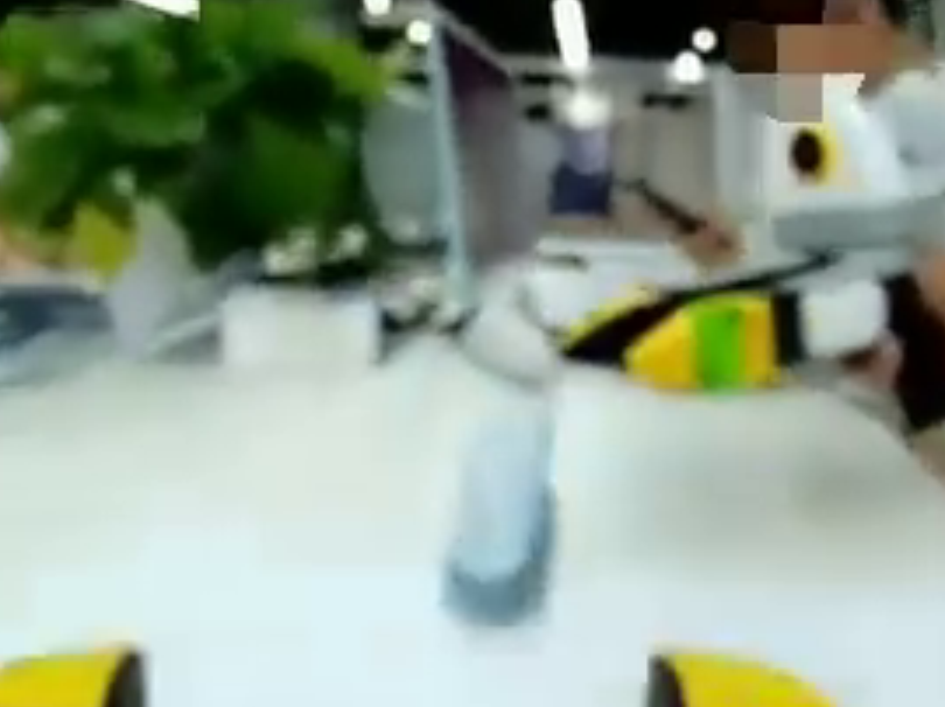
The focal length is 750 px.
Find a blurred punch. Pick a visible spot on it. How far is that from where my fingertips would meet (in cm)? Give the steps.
Where the fingertips would meet: at (413, 604), depth ≈ 12.4 cm
Blurred punch: at (498, 512), depth ≈ 19.1 cm
Forward = object depth - fingertip depth = 19.1 - 12.4 = 6.7 cm
Right of the fingertips ≈ 2.1 cm
Down from the fingertips ≈ 0.1 cm
Distance = √(forward² + right² + down²) = √(6.7² + 2.1² + 0.1²) = 7.0 cm
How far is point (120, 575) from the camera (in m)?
0.21
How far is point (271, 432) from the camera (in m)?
0.36
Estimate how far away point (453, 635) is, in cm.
19.2
